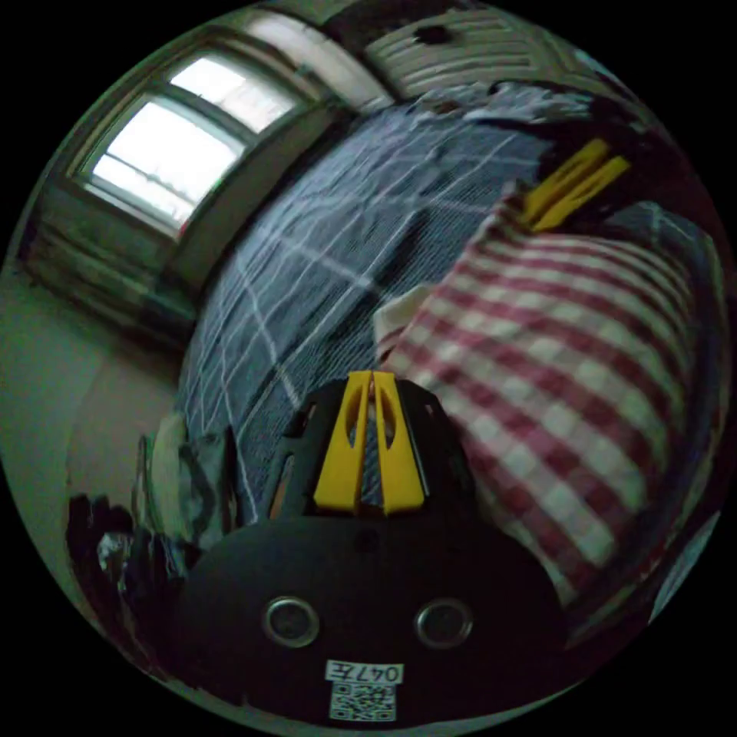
Camera distance of the spot at pixel 258,263?
A. 23.7 inches
B. 5.3 inches
C. 11.2 inches
D. 2.5 inches
A. 23.7 inches
depth of the spot at pixel 181,427
A. 32.1 inches
B. 22.0 inches
B. 22.0 inches
Straight-line distance, the spot at pixel 333,318 to the spot at pixel 181,427?
A. 17.3 inches
B. 28.2 inches
C. 45.9 inches
D. 74.7 inches
B. 28.2 inches
The spot at pixel 251,416 is less than 7.2 inches from camera, true?
A. No
B. Yes
A. No
Which has the larger depth value, the spot at pixel 200,309 or the spot at pixel 333,318?
A. the spot at pixel 333,318
B. the spot at pixel 200,309
B. the spot at pixel 200,309
Quick check: how far is the spot at pixel 281,289 from the spot at pixel 251,416?
A. 10.3 inches
B. 18.4 inches
C. 58.0 inches
D. 32.6 inches
A. 10.3 inches
